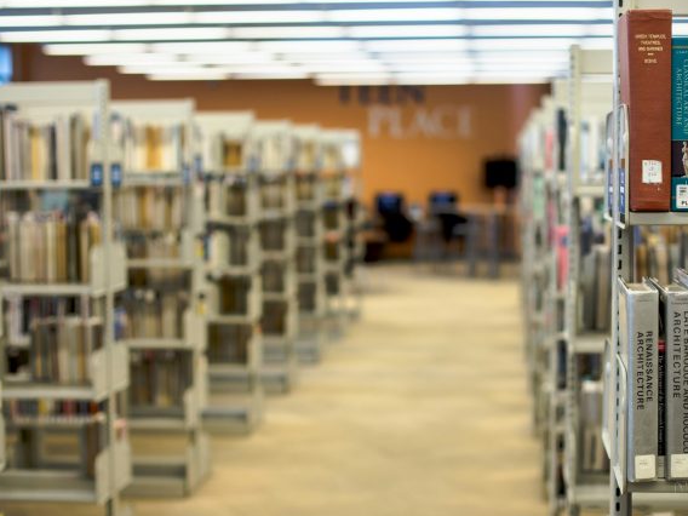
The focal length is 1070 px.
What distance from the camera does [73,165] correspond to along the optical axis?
4.68m

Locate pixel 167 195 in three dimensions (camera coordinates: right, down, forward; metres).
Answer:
(-0.94, -0.33, 5.77)

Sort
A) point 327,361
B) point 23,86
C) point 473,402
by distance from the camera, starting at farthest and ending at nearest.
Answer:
point 327,361
point 473,402
point 23,86

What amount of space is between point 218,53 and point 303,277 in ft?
11.1

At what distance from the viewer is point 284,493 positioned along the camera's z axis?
219 inches

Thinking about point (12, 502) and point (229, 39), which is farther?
point (229, 39)

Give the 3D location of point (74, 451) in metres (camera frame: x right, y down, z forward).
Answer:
(-1.56, 1.12, 6.29)

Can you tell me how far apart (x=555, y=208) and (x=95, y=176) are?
84.2 inches

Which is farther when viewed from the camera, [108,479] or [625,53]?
[108,479]

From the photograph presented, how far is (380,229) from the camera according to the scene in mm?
17177

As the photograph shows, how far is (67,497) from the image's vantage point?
471cm

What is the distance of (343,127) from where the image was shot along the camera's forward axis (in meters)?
17.8

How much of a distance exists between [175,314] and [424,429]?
203cm

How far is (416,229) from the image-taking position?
17612 millimetres

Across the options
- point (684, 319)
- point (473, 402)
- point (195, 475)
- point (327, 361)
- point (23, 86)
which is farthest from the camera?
point (327, 361)

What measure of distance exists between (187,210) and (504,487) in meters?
2.24

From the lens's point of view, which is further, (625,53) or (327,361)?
(327,361)

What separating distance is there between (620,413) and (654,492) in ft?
0.55

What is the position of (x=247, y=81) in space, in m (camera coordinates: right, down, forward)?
(-1.56, -2.86, 17.51)

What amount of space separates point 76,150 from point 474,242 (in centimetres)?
1186

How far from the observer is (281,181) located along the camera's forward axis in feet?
28.2

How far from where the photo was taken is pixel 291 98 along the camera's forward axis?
17.6 meters

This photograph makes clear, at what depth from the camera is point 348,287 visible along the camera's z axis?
46.2 feet
